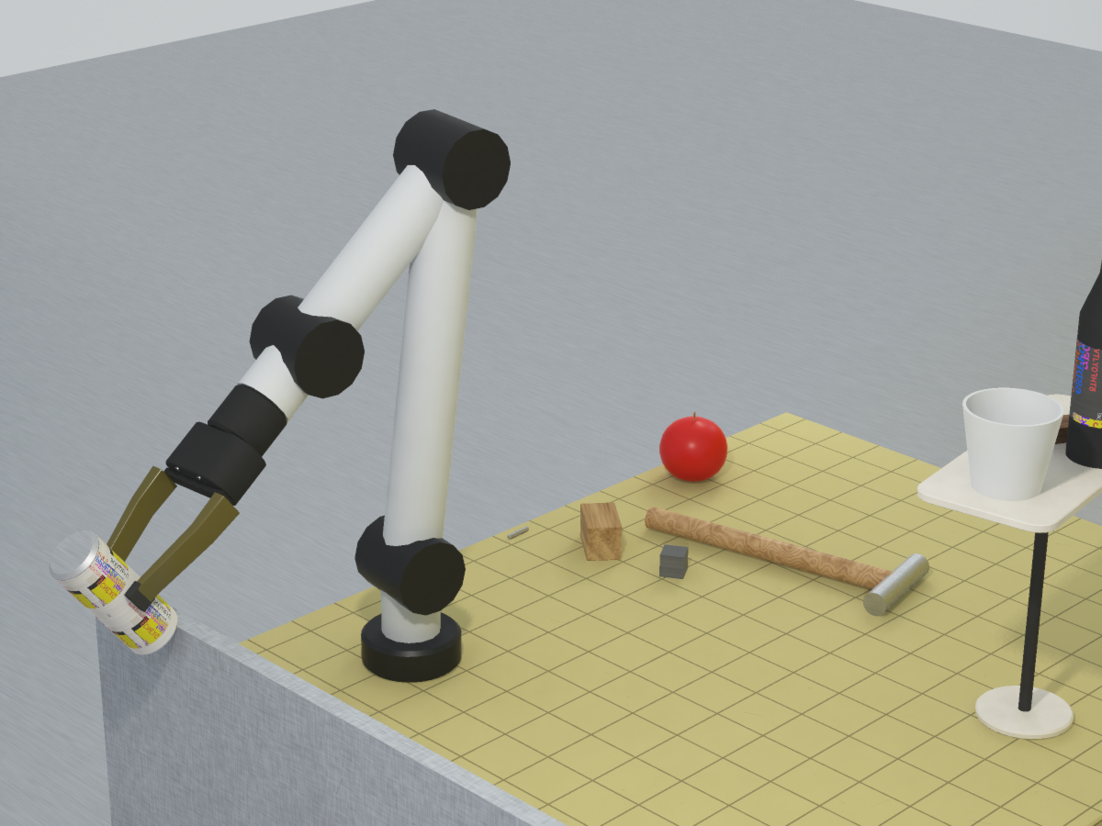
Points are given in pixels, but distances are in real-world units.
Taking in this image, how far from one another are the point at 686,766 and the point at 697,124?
462.2cm

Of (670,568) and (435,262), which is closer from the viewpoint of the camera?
(435,262)

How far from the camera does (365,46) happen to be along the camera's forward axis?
745.4 cm

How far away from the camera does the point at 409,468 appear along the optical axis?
226.0 centimetres

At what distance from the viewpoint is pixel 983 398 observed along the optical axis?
6.891 feet

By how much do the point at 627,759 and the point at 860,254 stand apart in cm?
355.3

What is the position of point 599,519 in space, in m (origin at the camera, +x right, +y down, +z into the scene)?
(0.053, 0.117, 2.576)

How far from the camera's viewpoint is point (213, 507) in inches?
83.07

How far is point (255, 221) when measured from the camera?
5.807 metres

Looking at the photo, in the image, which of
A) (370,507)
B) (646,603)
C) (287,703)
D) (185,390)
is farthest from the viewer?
(185,390)

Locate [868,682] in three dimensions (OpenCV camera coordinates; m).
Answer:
(0.316, 0.268, 2.326)

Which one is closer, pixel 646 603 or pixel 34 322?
pixel 646 603

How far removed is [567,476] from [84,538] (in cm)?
237.0

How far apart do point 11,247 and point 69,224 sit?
8.12 inches

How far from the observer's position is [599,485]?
4.372 metres

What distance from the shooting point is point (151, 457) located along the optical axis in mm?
4478

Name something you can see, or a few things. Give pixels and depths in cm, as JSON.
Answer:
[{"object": "cup", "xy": [1010, 440], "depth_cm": 203.4}, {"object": "block", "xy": [673, 562], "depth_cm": 252.6}]

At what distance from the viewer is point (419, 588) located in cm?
228.3
